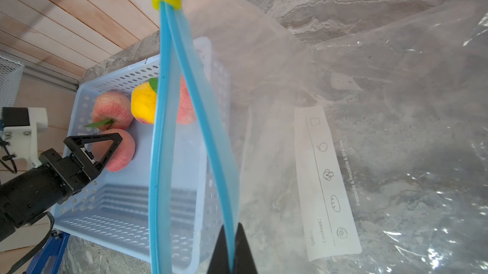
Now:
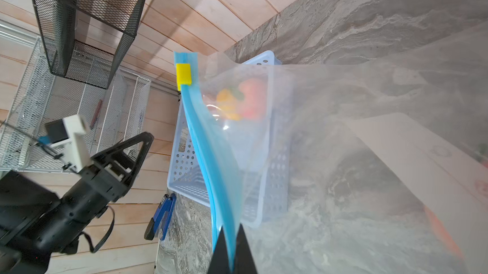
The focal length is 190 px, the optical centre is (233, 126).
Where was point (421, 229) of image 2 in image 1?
[365, 238]
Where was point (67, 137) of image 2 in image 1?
moved
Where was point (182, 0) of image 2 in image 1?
out of view
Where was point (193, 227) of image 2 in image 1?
[96, 272]
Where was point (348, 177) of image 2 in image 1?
[292, 188]
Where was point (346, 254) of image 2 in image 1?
out of view
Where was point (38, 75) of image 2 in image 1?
out of view
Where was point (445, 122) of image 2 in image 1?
[378, 127]
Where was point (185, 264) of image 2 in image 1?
out of view
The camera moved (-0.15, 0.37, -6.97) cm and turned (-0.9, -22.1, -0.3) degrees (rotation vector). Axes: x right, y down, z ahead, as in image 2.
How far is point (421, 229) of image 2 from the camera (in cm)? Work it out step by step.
Same point in image 1: (365, 238)
Lens distortion: small, but non-square pixels can throw off triangulation
Depth: about 19.9 cm
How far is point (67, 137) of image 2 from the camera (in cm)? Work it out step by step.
Same point in image 1: it moved, so can't triangulate
Depth: about 26.6 cm
